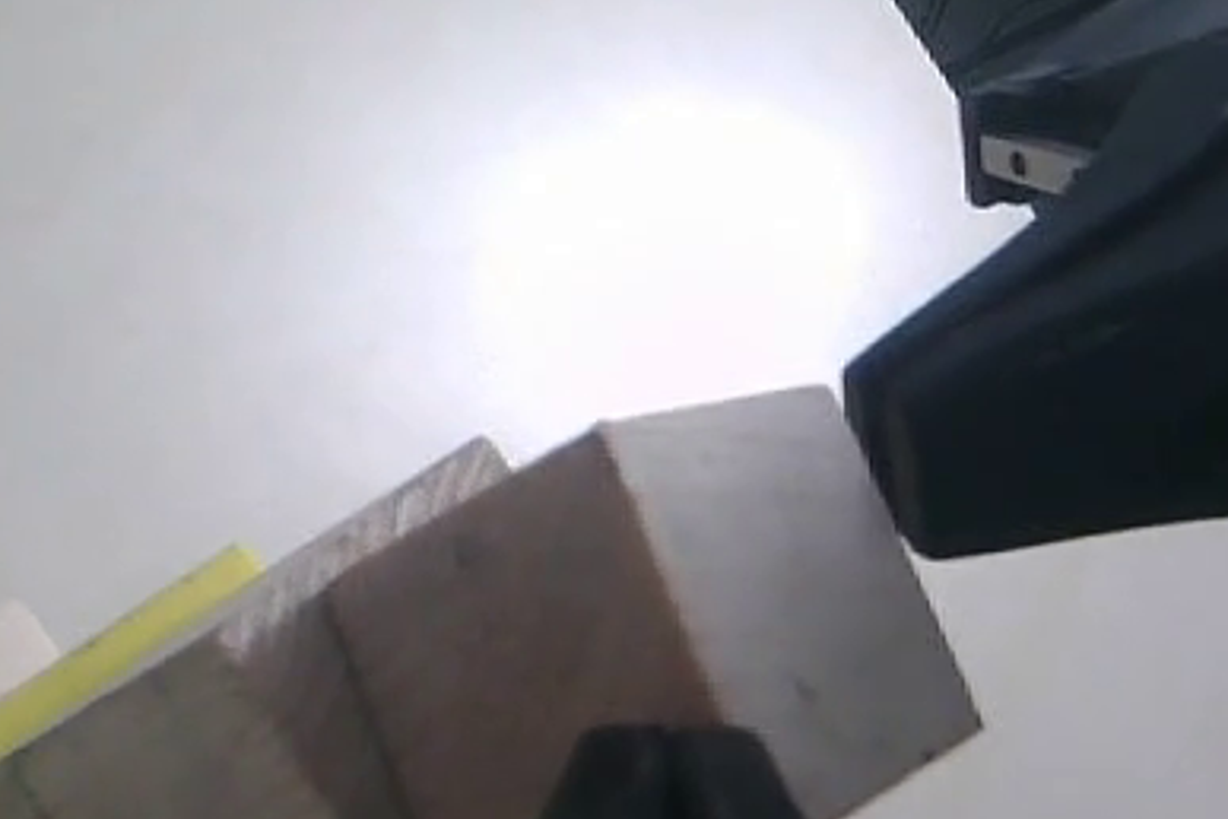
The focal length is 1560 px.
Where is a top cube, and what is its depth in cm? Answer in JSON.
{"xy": [725, 611], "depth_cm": 13.0}
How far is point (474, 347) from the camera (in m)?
0.479
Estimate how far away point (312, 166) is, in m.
0.460
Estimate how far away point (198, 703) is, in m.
0.145
